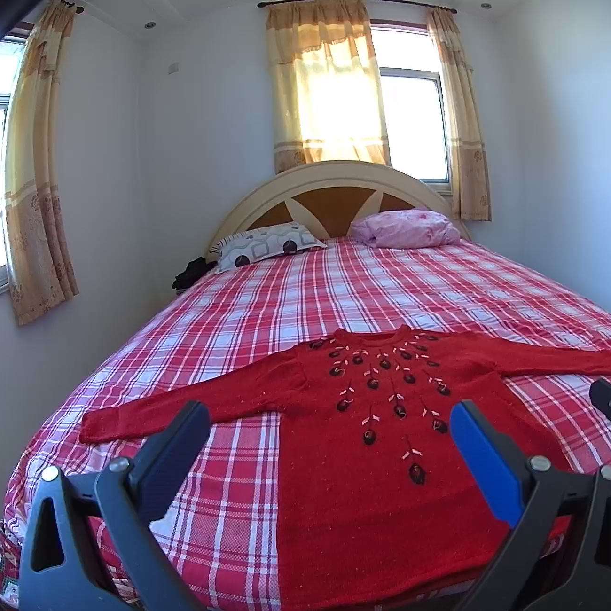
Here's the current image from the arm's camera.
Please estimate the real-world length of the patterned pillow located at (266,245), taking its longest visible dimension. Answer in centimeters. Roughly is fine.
I'd say 53 centimeters.

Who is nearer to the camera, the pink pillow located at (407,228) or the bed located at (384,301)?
The closer one is the bed.

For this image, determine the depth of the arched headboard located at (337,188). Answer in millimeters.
1804 millimeters or so.

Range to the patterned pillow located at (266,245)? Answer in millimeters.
1498 millimeters from the camera.

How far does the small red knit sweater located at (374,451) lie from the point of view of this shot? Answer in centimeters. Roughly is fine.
34 centimeters or so.

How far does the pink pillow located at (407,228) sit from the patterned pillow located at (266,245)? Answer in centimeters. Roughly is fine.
Straight line: 78 centimeters.

